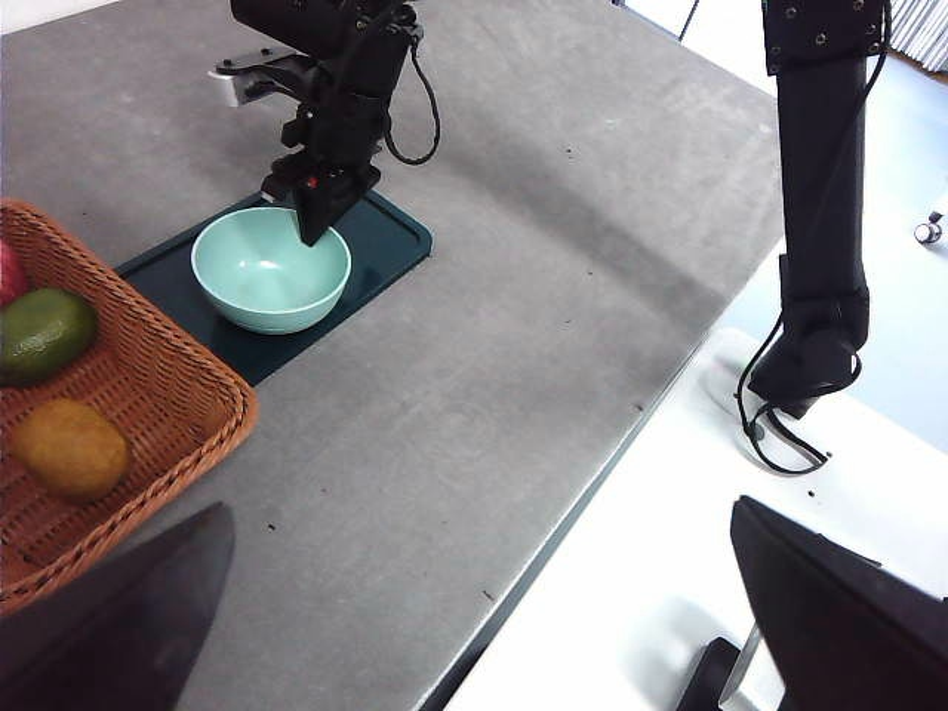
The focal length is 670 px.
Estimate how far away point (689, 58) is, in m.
1.000
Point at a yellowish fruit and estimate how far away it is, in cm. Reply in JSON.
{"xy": [65, 449], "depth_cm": 42.3}
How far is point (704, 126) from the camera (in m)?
0.897
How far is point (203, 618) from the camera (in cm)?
11.2
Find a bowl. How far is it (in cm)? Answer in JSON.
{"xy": [271, 268], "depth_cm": 59.9}
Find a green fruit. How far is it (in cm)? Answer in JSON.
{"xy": [45, 332], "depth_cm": 46.6}
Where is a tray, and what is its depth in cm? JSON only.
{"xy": [378, 243], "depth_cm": 65.2}
